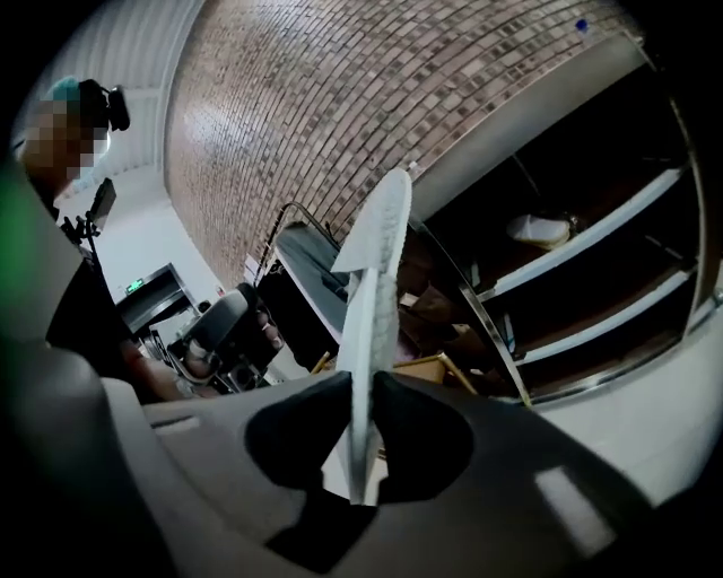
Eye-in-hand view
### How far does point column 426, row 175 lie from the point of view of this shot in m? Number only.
0.283

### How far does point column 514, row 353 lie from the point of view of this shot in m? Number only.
0.454

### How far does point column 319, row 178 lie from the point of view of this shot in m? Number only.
0.855

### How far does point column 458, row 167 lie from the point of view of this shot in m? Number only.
0.249

